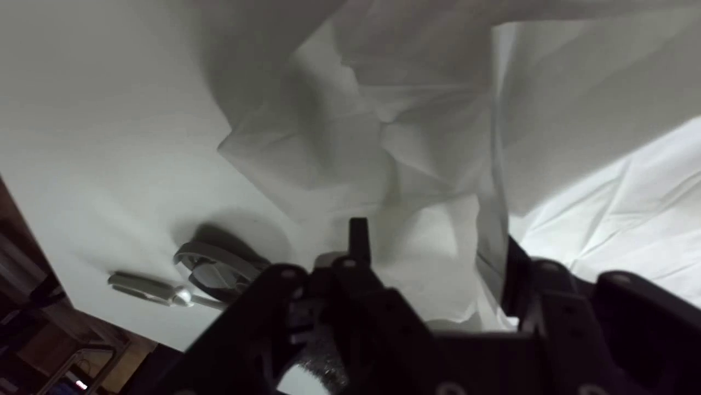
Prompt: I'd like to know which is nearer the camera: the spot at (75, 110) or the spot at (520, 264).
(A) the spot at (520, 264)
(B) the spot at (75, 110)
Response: A

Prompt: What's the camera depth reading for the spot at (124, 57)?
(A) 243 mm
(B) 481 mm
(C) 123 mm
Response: A

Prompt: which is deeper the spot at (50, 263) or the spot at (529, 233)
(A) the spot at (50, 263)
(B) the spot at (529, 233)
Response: A

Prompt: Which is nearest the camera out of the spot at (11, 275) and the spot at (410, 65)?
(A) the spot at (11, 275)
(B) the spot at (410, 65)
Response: B

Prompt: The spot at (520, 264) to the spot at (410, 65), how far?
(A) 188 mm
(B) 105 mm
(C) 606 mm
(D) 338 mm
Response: B

